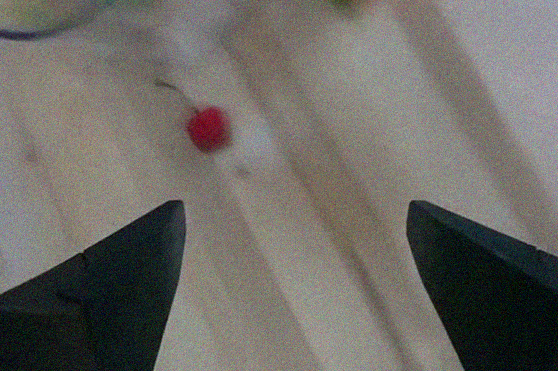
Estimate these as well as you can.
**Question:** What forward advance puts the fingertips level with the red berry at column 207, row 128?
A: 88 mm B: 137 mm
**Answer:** A

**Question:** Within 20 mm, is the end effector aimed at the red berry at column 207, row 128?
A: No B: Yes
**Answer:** A

